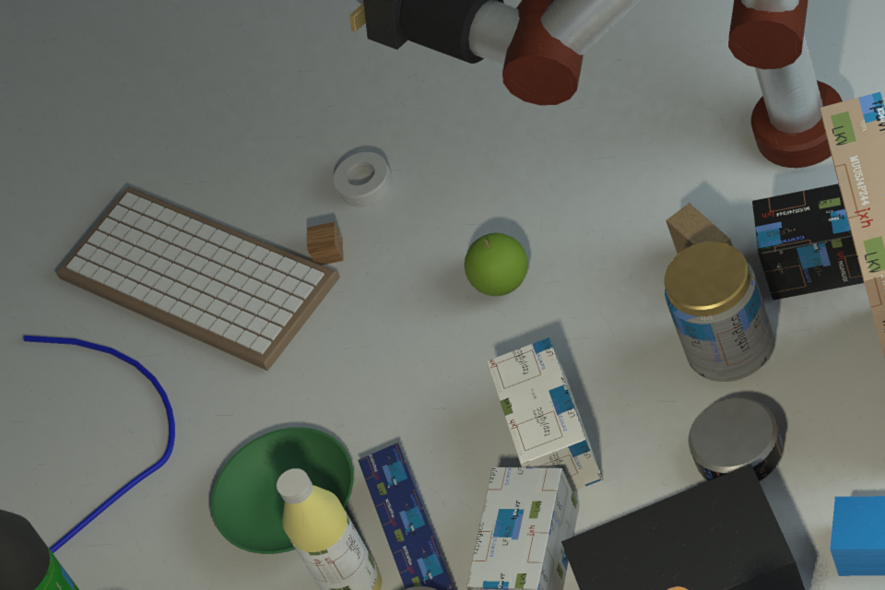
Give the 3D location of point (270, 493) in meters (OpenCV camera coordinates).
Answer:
(-0.170, 0.197, 2.719)

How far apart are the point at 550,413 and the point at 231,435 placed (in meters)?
0.368

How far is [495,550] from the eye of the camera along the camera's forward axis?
2.524 metres

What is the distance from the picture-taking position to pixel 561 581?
2557 millimetres

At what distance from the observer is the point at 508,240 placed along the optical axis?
2.765m

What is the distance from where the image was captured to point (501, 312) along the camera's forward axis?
2781 millimetres

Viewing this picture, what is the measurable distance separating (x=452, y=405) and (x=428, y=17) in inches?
15.29

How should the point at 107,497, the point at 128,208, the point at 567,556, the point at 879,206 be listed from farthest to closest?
1. the point at 128,208
2. the point at 107,497
3. the point at 567,556
4. the point at 879,206

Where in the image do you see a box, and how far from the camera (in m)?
(524, 531), 2.528 m

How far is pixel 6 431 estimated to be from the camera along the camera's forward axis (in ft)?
9.418

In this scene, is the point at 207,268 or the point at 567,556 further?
the point at 207,268

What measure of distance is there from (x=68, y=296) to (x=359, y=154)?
1.149 feet

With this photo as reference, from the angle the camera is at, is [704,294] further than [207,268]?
No

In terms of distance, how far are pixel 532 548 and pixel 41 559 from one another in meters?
0.455

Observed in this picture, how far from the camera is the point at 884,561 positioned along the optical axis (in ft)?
8.050

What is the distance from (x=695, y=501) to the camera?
2.499 m

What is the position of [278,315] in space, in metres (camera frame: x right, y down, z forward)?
(-0.169, 0.021, 2.839)

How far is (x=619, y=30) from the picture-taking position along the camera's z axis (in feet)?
9.740
